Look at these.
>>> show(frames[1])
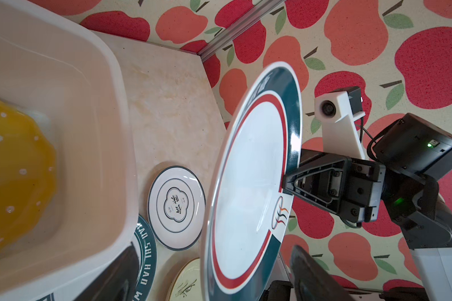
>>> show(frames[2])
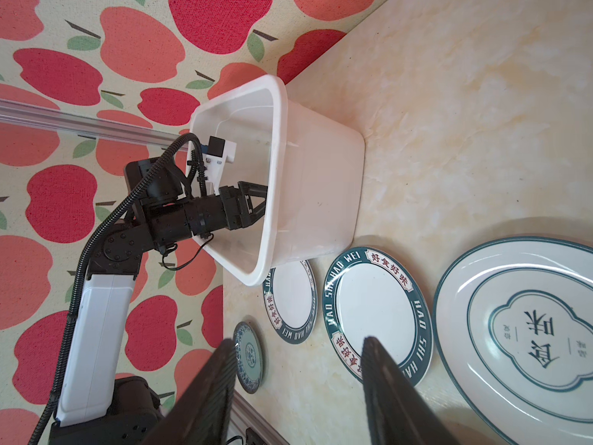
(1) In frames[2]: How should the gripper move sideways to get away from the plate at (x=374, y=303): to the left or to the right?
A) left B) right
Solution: A) left
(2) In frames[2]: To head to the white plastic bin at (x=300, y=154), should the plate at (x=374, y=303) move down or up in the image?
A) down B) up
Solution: B) up
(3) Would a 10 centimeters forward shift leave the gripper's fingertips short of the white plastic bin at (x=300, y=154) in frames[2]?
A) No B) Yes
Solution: B) Yes
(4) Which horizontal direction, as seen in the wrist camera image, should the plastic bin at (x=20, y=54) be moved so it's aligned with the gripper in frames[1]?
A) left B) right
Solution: B) right
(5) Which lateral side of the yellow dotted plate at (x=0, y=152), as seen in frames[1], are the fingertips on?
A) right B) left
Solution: A) right
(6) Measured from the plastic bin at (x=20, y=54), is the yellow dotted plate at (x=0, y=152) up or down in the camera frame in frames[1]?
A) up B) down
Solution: B) down
